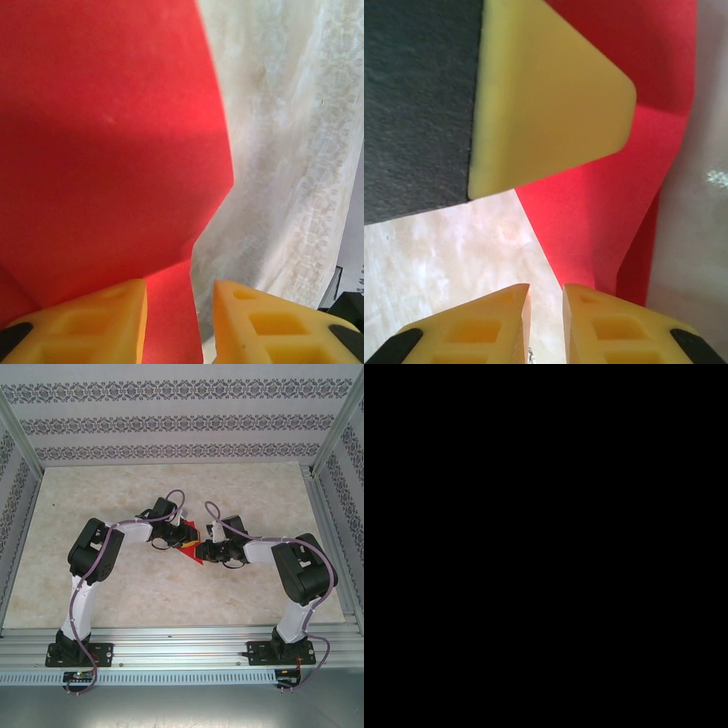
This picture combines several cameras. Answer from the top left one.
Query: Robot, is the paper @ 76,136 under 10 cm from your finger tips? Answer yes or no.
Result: Yes
